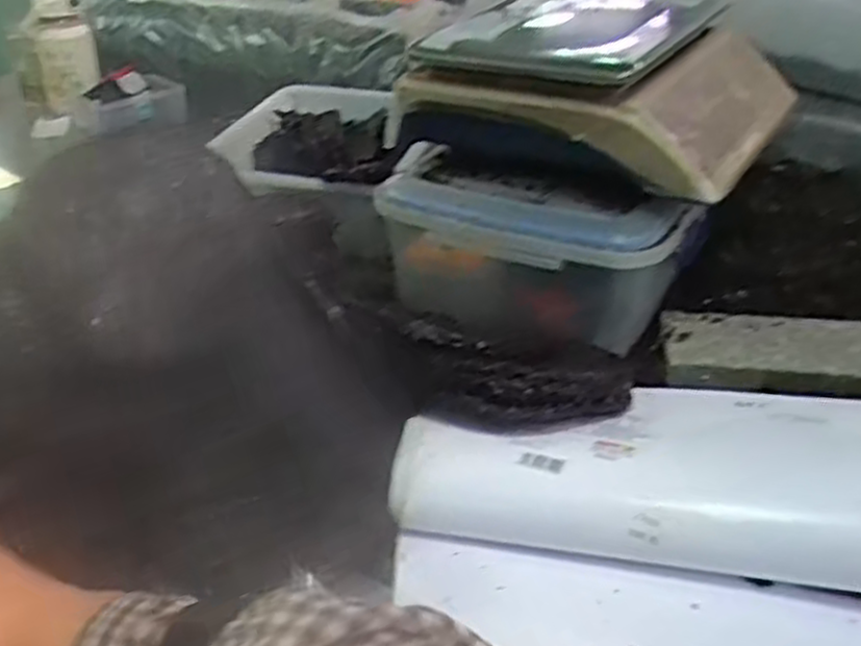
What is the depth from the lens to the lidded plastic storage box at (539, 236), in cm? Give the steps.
Edge pixels: (372, 196), (687, 262)
Actual size across the view ≈ 33.1 cm
Size in pixels = sqrt((687 - 372)^2 + (262 - 196)^2) = 322 px
Focal length ≈ 840 px
Depth = focal length * actual size / size in pixels = 840 * 33.1 / 322 = 86.3 cm
